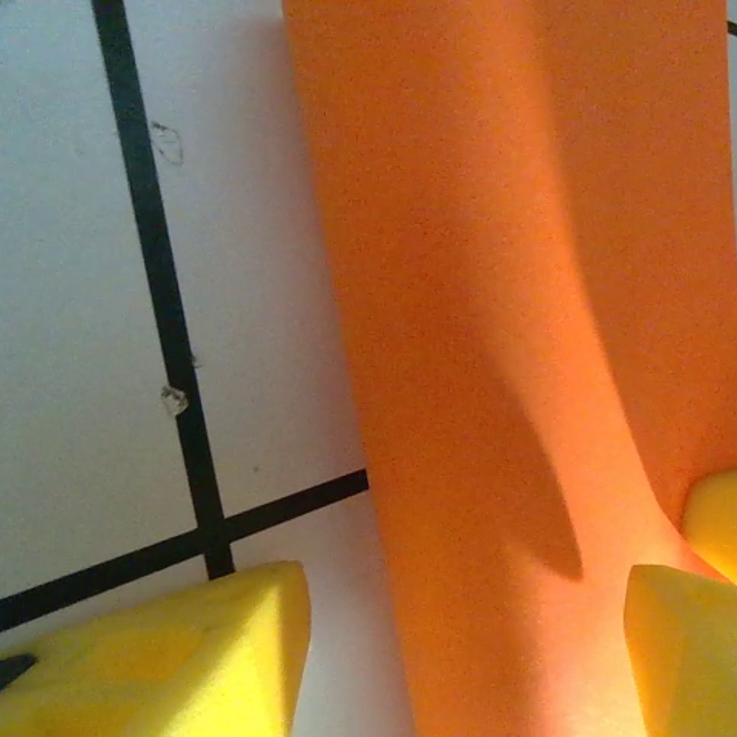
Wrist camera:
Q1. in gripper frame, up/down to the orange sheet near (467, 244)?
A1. 5.2 cm up

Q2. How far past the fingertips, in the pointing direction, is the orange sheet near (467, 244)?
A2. roughly 0.9 cm

